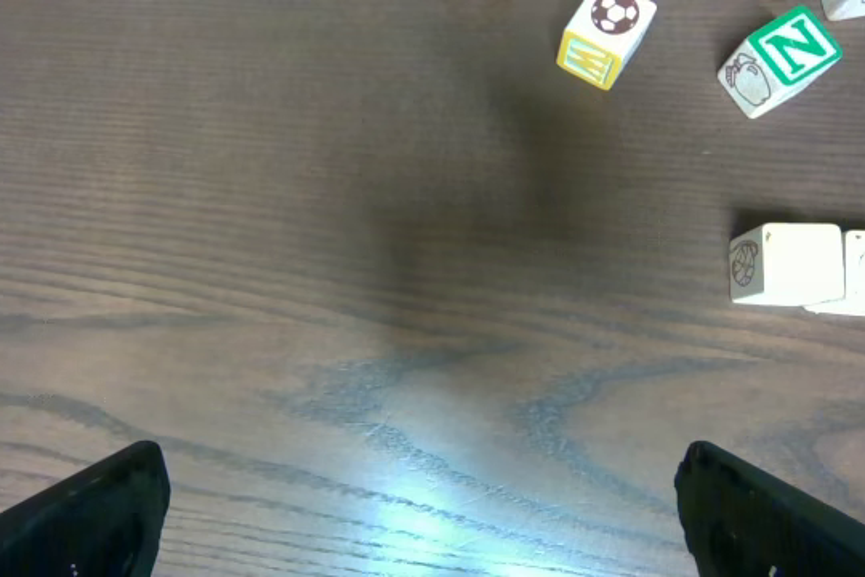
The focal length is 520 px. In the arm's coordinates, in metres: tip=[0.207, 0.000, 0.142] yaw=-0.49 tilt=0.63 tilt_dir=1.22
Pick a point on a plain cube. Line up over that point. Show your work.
Plain cube: pixel (785, 255)
Spot straight below the gripper: (446, 415)
Offset right in the picture ≈ 0.138 m
Offset up in the picture ≈ 0.067 m
Picture right, in the arm's axes = (cos(yaw), sin(yaw)) = (cos(-0.49), sin(-0.49)) = (0.882, -0.471)
Picture up, in the arm's axes = (-sin(yaw), cos(yaw)) = (0.471, 0.882)
Move = offset right * picture right + offset up * picture up = 0.138 * (0.882, -0.471) + 0.067 * (0.471, 0.882) = (0.153, -0.006) m
Goal = tip + move = (0.207, 0.000) + (0.153, -0.006) = (0.360, -0.006) m
Length of the move = sqrt(0.153^2 + (-0.006)^2) = 0.153 m
Already lined up (within 0.02 m)? 0.153 >= 0.02, so no
